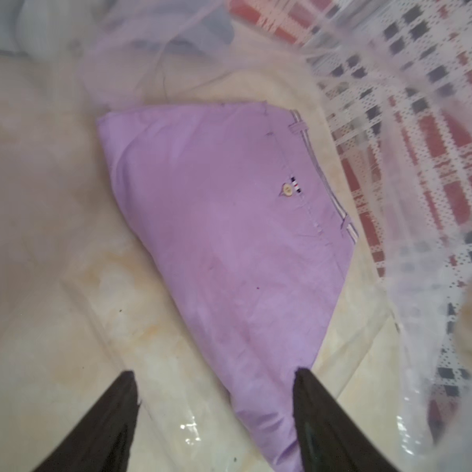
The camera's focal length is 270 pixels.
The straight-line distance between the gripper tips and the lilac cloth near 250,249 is 16.8 centimetres.
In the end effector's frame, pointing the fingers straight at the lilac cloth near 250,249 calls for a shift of 3.5 centimetres to the right and 4.1 centimetres down.
